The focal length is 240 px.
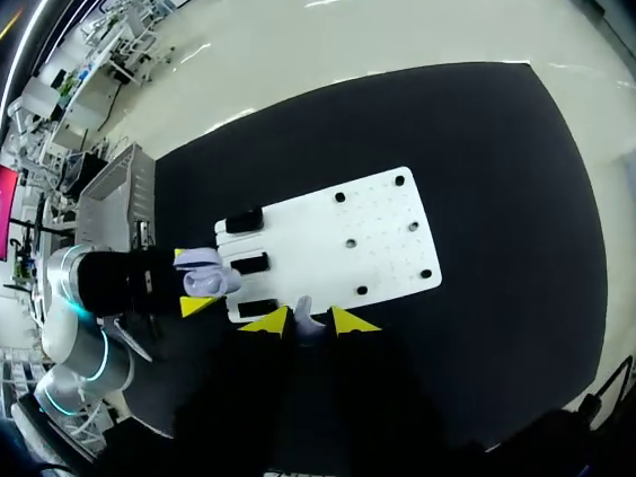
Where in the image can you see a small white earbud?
[306,317]

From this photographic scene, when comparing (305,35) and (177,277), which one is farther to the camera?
(305,35)

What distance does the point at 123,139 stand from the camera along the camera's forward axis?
1814mm

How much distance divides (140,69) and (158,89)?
2.773 ft

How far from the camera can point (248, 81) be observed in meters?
1.410

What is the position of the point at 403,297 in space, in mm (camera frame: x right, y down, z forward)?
(104, 73, 276)

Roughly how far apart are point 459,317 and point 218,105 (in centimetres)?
184.8

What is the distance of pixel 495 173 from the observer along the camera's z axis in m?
0.259

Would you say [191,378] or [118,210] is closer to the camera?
[191,378]

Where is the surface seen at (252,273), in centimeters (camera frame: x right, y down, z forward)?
(-9.0, 4.9, 31.7)

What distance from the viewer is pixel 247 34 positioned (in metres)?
1.550

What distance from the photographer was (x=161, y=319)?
0.367m

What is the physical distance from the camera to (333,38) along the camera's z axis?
1.279 m

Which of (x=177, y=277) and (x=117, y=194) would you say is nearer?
(x=177, y=277)

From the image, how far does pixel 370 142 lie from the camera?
310 millimetres

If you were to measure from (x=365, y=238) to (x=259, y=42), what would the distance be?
211.8 cm

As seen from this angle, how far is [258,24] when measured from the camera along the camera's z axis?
5.068 feet

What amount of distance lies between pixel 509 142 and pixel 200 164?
528 millimetres
